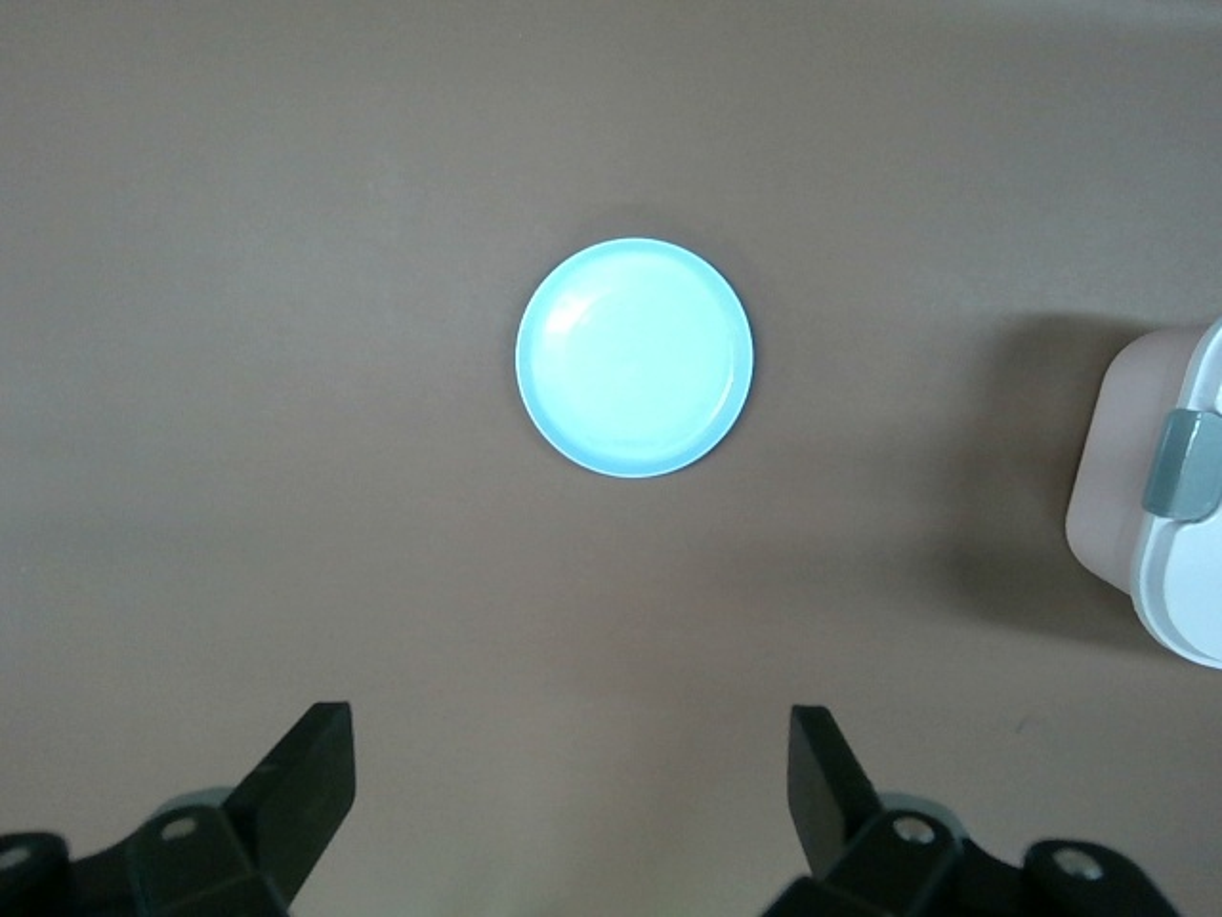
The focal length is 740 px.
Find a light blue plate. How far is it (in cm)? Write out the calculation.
Location: (634, 358)
Edge pixels: (634, 239), (634, 478)
Size in pixels = 478 - 239 = 239 px
Real size ≈ 18.7 cm
Depth = focal length * real size / size in pixels = 740 * 18.7 / 239 = 57.9 cm
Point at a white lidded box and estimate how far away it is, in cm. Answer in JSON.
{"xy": [1175, 497], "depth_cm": 43.4}
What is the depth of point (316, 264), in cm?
60.0
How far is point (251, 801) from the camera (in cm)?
11.5
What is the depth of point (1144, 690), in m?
0.609
